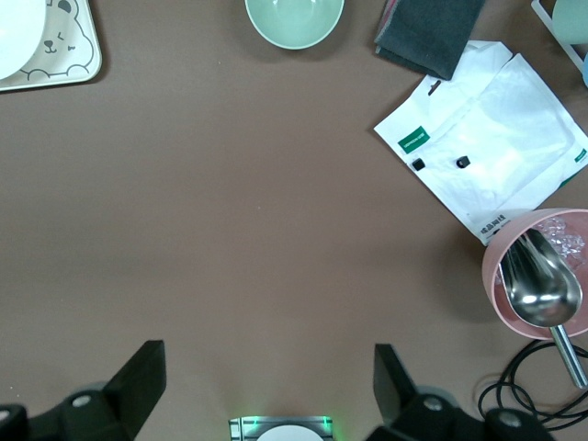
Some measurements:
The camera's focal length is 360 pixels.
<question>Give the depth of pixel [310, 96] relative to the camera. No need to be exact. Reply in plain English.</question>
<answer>From the viewpoint of this photo, pixel [310, 96] is 51 cm away.</answer>
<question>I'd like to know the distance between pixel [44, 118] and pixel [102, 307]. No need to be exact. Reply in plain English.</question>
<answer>Straight-line distance, pixel [44, 118] to pixel [102, 307]: 31 cm.</answer>
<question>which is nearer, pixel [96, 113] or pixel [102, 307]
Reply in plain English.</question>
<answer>Between pixel [102, 307] and pixel [96, 113], the nearer to the camera turns out to be pixel [96, 113].</answer>
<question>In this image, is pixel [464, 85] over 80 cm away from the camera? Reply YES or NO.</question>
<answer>NO</answer>
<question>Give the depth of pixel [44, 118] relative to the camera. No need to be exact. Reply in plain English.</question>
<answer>The estimated depth of pixel [44, 118] from the camera is 51 cm.</answer>
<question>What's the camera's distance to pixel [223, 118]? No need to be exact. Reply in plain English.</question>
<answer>The estimated depth of pixel [223, 118] from the camera is 52 cm.</answer>
